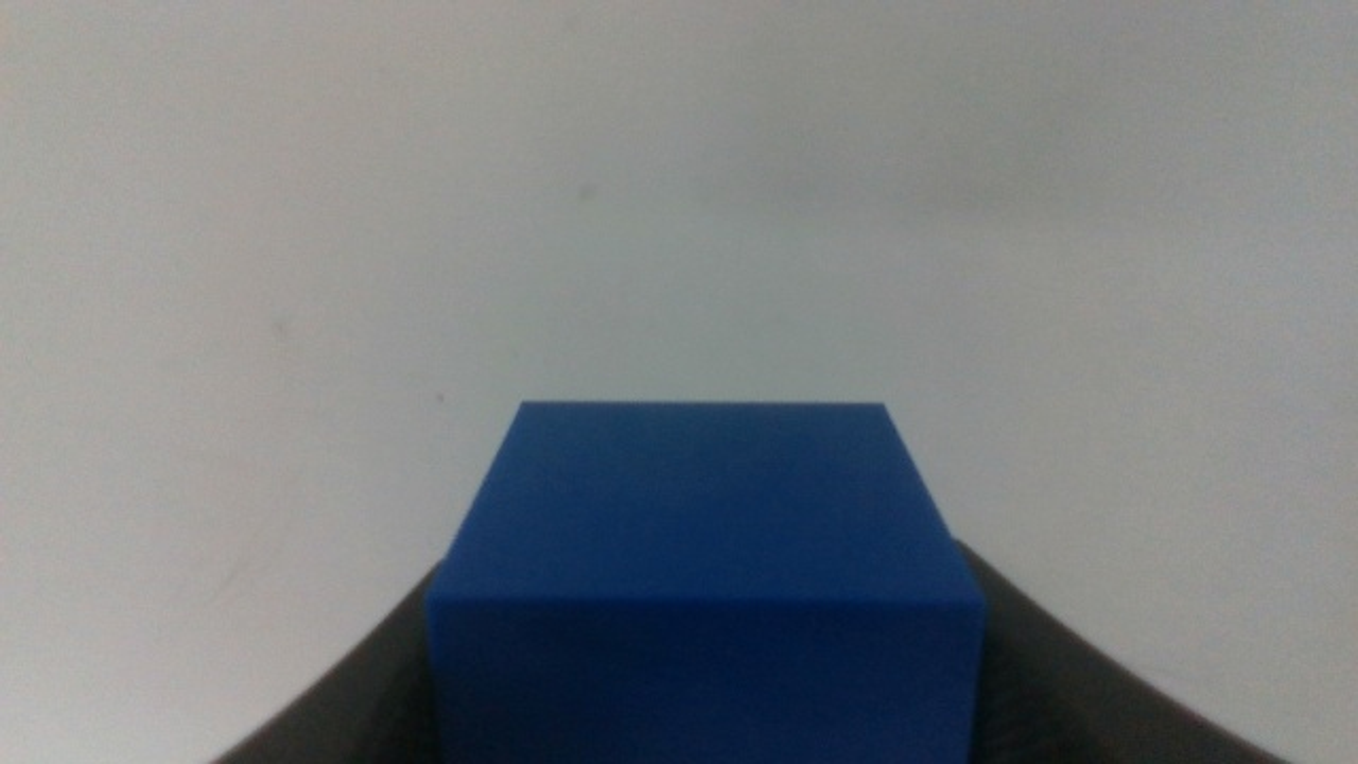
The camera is 21 cm above the table.
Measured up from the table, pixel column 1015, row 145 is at 0 cm.
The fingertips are 11 cm off the table.
